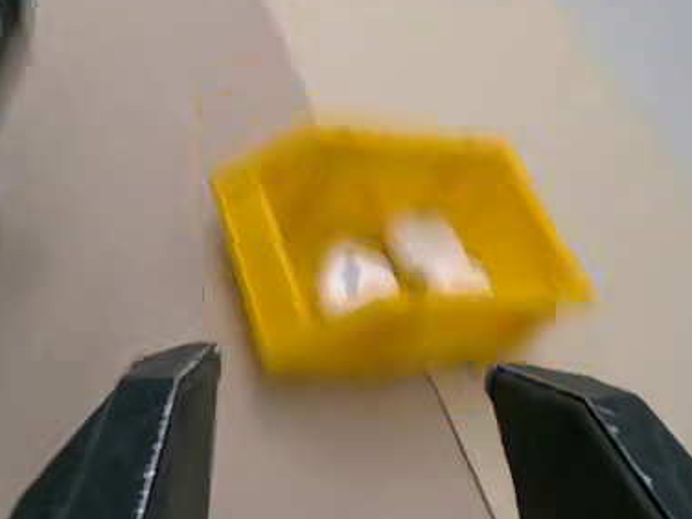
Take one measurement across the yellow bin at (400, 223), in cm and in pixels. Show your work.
True size ≈ 12.3 cm
Edge pixels: (388, 133), (421, 370)
Size in pixels = √((421 - 388)² + (370 - 133)²) = 239 px
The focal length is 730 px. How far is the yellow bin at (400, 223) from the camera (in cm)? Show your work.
Distance = focal length × true size / size in pixels = 730 × 12.3 / 239 = 37.6 cm
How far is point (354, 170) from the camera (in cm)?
38.0
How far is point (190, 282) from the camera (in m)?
0.357
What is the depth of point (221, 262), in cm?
37.2
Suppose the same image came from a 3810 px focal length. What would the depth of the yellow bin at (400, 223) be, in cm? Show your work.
Distance = focal length × true size / size in pixels = 3810 × 12.3 / 239 = 196.1 cm
